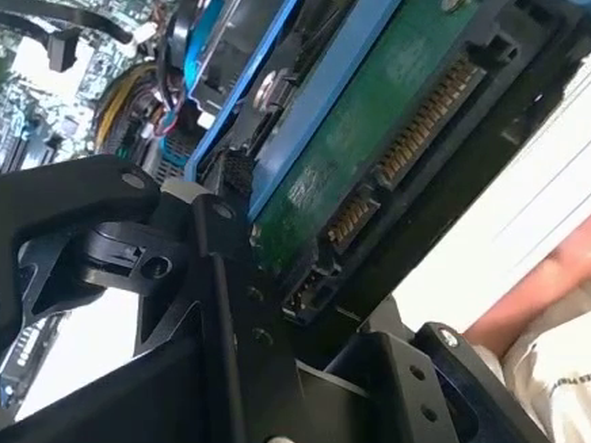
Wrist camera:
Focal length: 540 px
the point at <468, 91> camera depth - 9.1 centimetres
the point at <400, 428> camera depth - 8.2 centimetres
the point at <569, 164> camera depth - 46.1 centimetres
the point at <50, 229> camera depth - 8.2 centimetres
